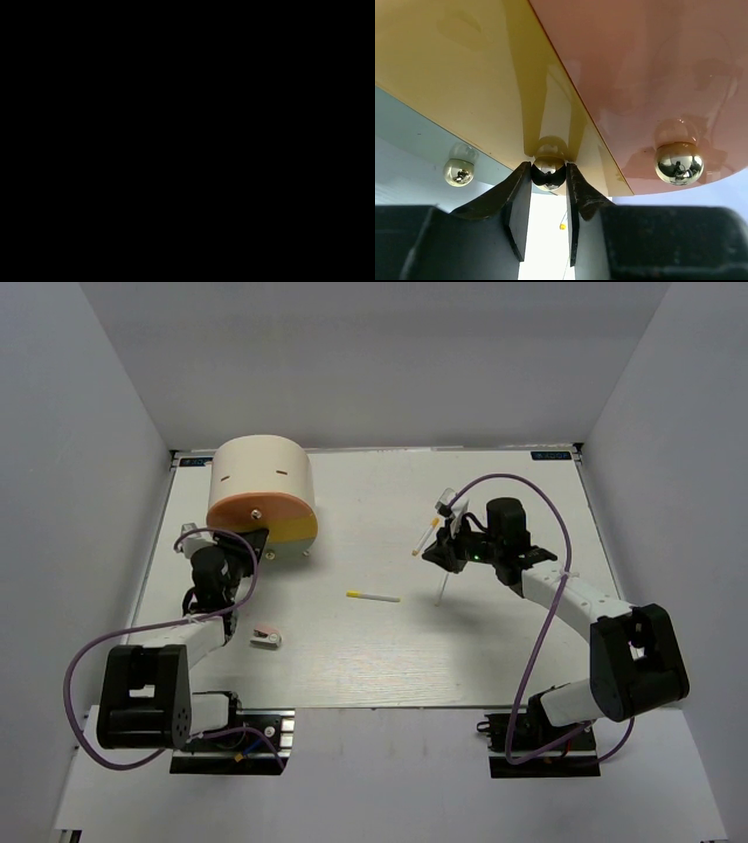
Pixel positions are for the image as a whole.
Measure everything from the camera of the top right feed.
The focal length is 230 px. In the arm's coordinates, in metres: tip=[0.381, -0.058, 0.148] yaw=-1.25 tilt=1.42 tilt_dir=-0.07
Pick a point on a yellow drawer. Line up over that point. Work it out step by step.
Yellow drawer: at (463, 65)
Spot straight below the gripper: (548, 167)
Offset right in the picture ≈ -0.080 m
Offset up in the picture ≈ 0.026 m
Picture right, in the arm's axes = (cos(yaw), sin(yaw)) = (cos(-1.25), sin(-1.25)) = (0.315, -0.949)
Picture up, in the arm's axes = (-sin(yaw), cos(yaw)) = (0.949, 0.315)
Move = offset right · picture right + offset up · picture up = -0.080 · (0.315, -0.949) + 0.026 · (0.949, 0.315) = (-0.001, 0.084) m
Goal = tip + move = (0.381, -0.058) + (-0.001, 0.084) = (0.380, 0.026) m
Distance to move = √((-0.001)² + 0.084²) = 0.084 m
Lined up before moving (within 0.02 m)? 0.084 ≥ 0.02, so no
